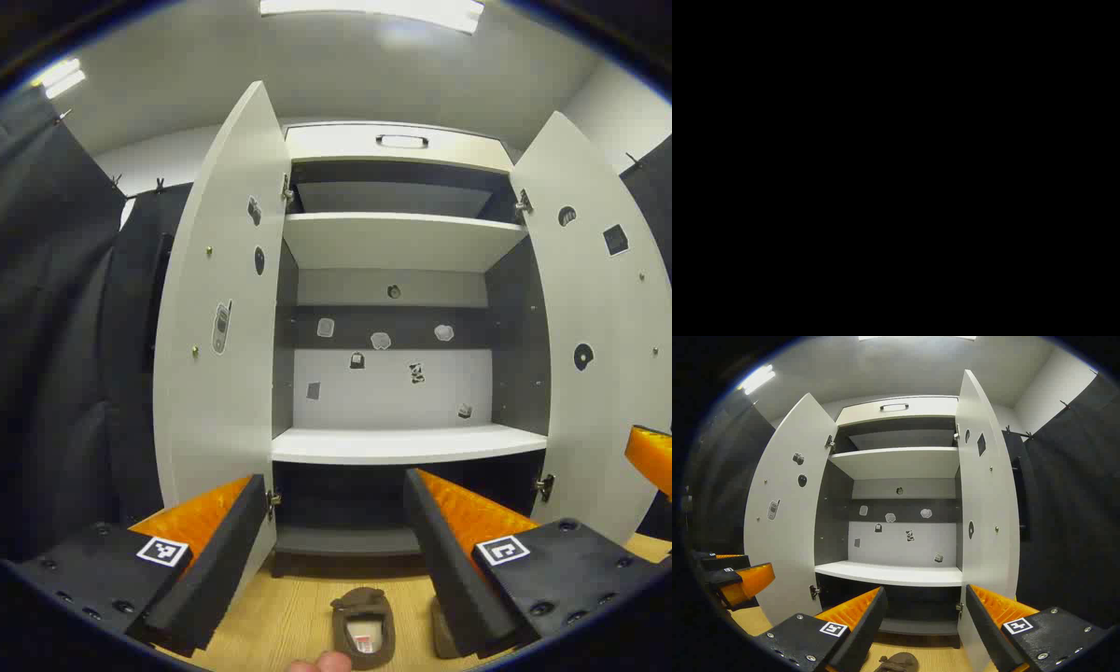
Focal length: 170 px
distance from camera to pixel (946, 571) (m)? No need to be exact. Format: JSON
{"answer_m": 0.55}
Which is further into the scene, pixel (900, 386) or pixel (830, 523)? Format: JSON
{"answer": "pixel (900, 386)"}
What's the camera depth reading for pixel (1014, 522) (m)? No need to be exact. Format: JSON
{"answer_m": 0.15}
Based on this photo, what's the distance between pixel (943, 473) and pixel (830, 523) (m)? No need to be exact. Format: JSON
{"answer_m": 0.55}
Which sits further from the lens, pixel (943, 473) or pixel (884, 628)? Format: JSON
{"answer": "pixel (943, 473)"}
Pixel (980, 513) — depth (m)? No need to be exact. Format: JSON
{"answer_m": 0.26}
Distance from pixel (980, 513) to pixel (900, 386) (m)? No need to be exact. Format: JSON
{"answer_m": 1.93}
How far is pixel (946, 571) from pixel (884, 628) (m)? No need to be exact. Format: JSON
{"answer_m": 0.33}
